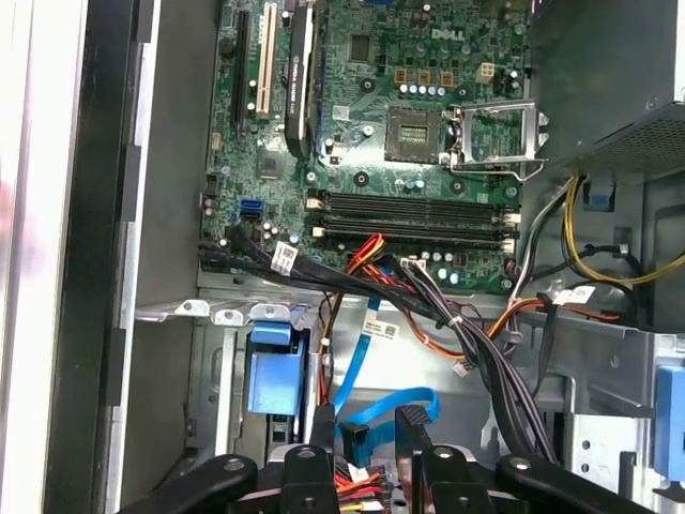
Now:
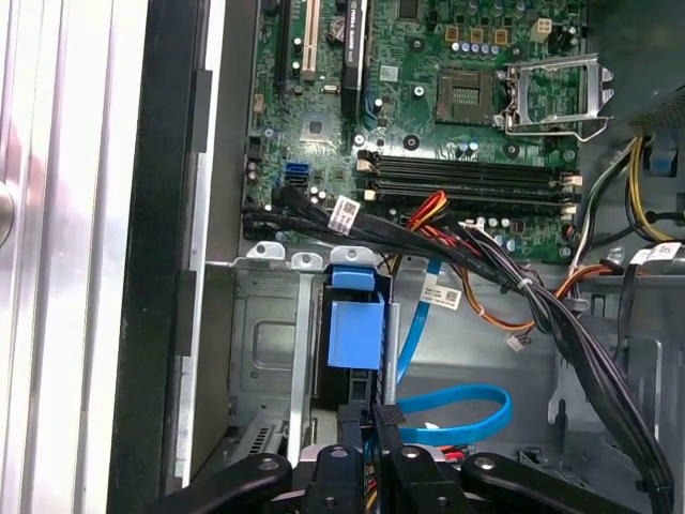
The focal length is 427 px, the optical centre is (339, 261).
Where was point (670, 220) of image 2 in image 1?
[607, 252]
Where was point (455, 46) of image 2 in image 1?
[403, 88]
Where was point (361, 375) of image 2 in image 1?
[280, 419]
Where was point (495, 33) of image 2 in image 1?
[441, 75]
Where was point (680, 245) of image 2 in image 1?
[594, 289]
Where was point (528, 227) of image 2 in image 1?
[471, 260]
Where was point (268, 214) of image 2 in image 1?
[218, 253]
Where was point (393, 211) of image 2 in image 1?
[341, 246]
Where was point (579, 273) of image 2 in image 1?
[516, 306]
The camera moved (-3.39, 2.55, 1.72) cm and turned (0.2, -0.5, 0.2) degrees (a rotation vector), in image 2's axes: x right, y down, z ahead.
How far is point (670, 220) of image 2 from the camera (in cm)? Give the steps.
Same point in image 1: (607, 252)
Lens distortion: small
With the camera's turn undone = (607, 252) rotated by (-0.2, 0.5, -0.2) degrees = (612, 252)
Parallax in x = 612 - 670 = -58 px
Pixels from centre = 612 - 339 = 273 px
Depth = (focal length * move right - pixels from centre * move ahead) / parallax = (427 * (-3.39) - 273 * 1.72) / (-58) = (-1447.53 - 469.56) / (-58) = -1917.09 / (-58) = 33.1 cm
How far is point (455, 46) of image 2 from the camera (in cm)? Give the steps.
Same point in image 1: (403, 88)
Lens distortion: small
With the camera's turn undone = (403, 88) rotated by (-0.2, 0.5, -0.2) degrees = (406, 89)
Parallax in x = 406 - 455 = -49 px
Pixels from centre = 406 - 339 = 67 px
Depth = (focal length * move right - pixels from centre * move ahead) / parallax = (427 * (-3.39) - 67 * 1.72) / (-49) = (-1447.53 - 115.24) / (-49) = -1562.77 / (-49) = 31.9 cm
